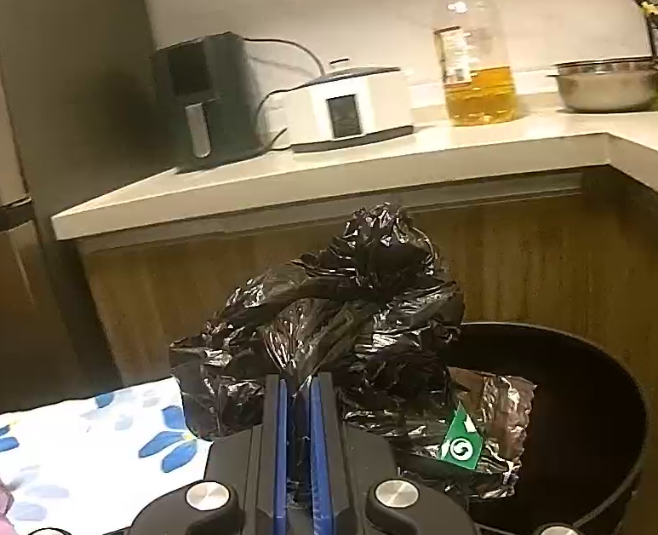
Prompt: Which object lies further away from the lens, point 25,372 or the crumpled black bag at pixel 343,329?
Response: Point 25,372

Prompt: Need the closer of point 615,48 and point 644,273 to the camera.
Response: Point 644,273

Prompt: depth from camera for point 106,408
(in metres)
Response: 0.521 m

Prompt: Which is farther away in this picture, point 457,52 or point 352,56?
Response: Point 352,56

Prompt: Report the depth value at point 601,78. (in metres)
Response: 0.932 m

